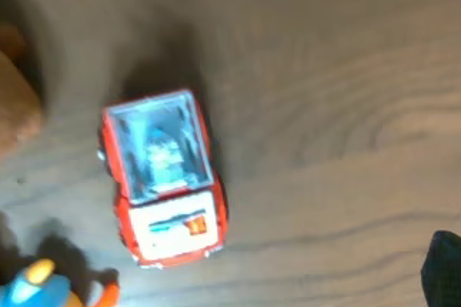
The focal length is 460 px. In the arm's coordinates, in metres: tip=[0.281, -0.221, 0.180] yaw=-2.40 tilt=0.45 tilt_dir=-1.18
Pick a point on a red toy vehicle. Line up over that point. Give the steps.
Red toy vehicle: pixel (153, 139)
Where the gripper would land: (153, 169)
Gap right in the picture: about -0.001 m
Gap up in the picture: about 0.014 m
Picture right, in the arm's axes = (cos(yaw), sin(yaw)) = (cos(-2.40), sin(-2.40)) = (-0.737, -0.675)
Picture up, in the arm's axes = (-sin(yaw), cos(yaw)) = (0.675, -0.737)
Move = gap right * picture right + gap up * picture up = -0.001 * (-0.737, -0.675) + 0.014 * (0.675, -0.737) = (0.010, -0.010) m
Target = tip + move = (0.281, -0.221) + (0.010, -0.010) = (0.291, -0.231) m
Length of the move = sqrt(0.010^2 + (-0.010)^2) = 0.014 m
Lined up before the move (within 0.02 m)? 0.014 < 0.02, so yes
